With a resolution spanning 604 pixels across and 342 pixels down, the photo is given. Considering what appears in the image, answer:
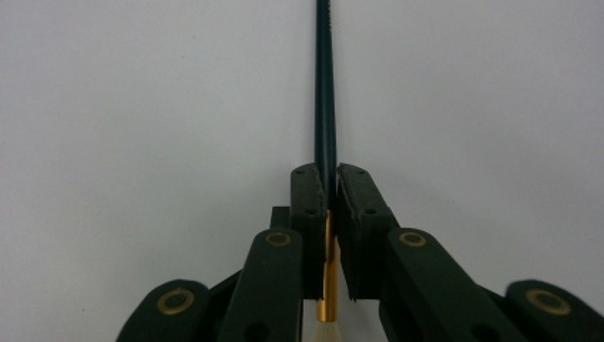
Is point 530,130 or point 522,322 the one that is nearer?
point 522,322

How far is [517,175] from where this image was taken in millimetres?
118

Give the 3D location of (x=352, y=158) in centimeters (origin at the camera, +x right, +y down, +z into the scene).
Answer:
(1.8, -0.4, 11.0)

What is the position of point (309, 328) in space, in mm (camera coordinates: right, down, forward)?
(2, 46, 90)

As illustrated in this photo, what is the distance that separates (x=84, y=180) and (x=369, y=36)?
125 mm

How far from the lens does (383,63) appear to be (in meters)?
0.126

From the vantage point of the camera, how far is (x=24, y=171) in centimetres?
11.5

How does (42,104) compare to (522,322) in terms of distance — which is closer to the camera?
(522,322)

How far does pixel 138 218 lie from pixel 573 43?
0.618 feet

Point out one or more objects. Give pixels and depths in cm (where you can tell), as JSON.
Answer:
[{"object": "thin brush", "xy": [325, 107], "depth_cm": 11.8}, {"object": "gold ferrule", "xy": [328, 285]}, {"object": "pale desk", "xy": [143, 107], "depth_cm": 12.1}]

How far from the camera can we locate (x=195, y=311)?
0.053 metres

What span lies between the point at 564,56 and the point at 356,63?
0.087m

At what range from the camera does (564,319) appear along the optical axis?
5.0cm

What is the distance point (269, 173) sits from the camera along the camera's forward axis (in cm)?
11.7

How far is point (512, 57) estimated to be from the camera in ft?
0.419

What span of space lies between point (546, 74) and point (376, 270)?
11.6 cm

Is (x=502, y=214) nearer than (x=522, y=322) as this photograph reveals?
No

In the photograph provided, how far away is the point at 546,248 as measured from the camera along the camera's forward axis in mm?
113
